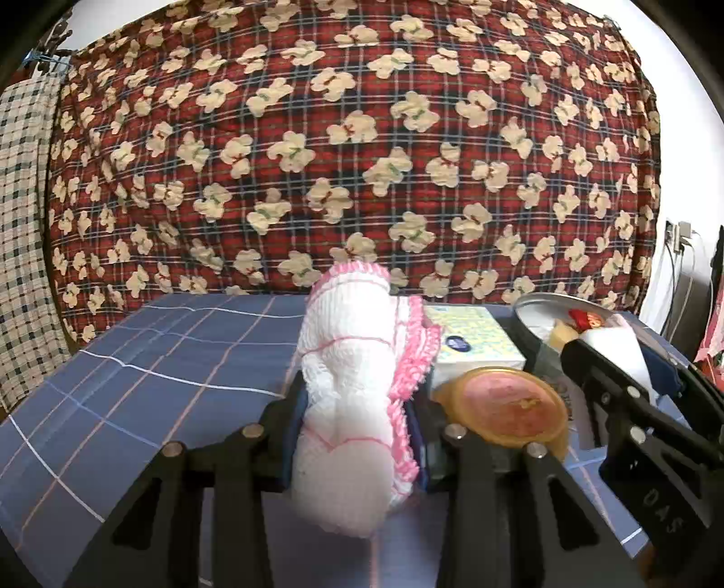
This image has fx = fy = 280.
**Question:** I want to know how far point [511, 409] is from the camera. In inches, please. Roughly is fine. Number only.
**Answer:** 6

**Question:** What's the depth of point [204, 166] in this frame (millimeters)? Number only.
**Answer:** 387

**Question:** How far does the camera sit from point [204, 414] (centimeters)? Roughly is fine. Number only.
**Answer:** 22

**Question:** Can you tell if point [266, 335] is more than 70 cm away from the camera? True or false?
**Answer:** false

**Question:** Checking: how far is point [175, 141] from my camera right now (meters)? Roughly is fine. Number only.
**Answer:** 0.36

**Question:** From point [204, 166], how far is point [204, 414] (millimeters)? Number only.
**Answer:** 406

